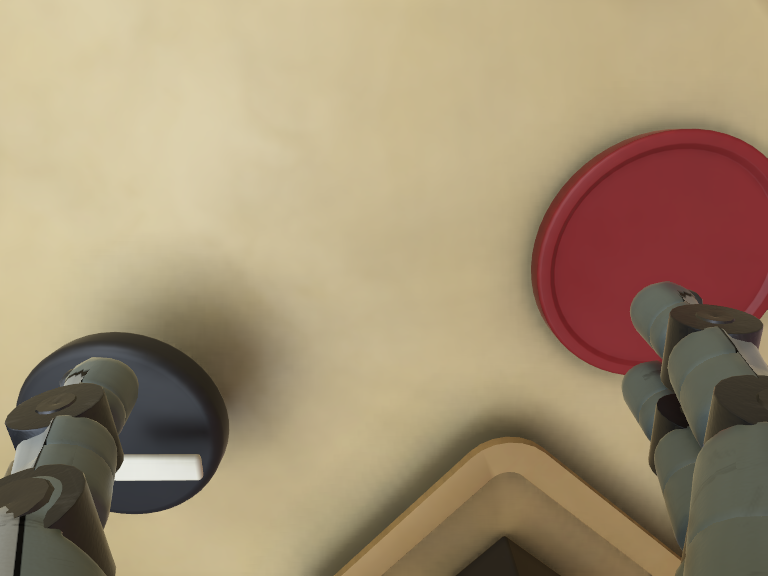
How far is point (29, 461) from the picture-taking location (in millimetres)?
87

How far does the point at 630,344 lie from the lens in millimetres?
194

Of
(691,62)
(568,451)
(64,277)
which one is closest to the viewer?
(691,62)

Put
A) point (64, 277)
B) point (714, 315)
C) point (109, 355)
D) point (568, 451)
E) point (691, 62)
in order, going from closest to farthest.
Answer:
point (714, 315), point (109, 355), point (691, 62), point (64, 277), point (568, 451)

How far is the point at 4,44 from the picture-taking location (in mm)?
164

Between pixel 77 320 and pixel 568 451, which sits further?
pixel 568 451

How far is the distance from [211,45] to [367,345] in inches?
5.10

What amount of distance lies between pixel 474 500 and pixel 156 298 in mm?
175

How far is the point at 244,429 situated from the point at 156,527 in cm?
7.6

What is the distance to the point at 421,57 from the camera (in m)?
0.167

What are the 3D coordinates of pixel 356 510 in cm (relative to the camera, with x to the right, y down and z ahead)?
(-1.4, 11.1, 23.2)

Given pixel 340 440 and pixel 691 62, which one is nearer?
pixel 691 62

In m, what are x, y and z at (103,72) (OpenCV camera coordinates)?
(-0.101, -0.078, 0.167)

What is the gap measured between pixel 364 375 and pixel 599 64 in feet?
0.504

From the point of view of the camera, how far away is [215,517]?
23.2 cm

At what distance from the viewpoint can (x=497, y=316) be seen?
0.654 ft

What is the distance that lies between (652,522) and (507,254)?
16.6 cm

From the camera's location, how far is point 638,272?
18.4 centimetres

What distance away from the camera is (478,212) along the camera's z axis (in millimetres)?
185

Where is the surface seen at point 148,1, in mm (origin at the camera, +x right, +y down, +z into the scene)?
(-81, -99, 160)

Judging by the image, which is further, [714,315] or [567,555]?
[567,555]

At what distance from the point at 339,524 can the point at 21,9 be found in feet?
0.822

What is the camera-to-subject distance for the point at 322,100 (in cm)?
17.1
